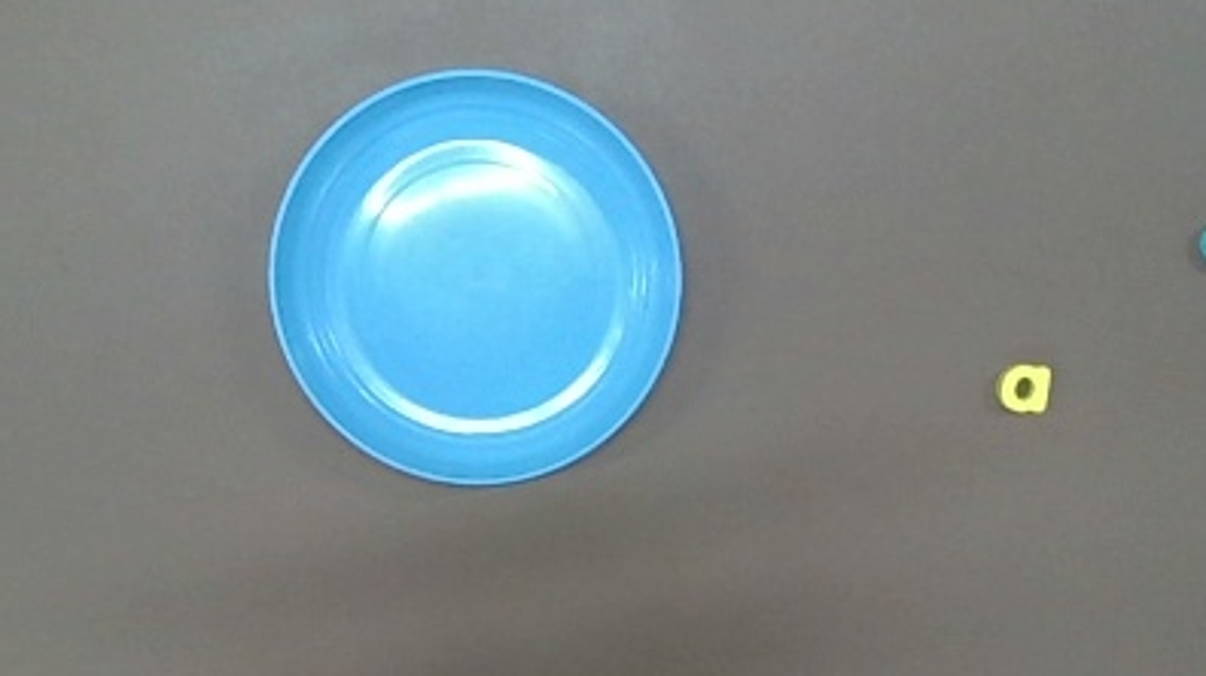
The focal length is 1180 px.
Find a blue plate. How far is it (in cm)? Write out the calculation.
Location: (476, 260)
Edges: (476, 71), (476, 482)
Span in pixels = 482 - 71 = 411 px
Real span ≈ 19.7 cm
Depth = focal length · real span / span in pixels = 1180 · 19.7 / 411 = 56.6 cm
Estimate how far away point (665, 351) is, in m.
0.577
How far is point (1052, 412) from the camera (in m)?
0.614
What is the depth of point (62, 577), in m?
0.610
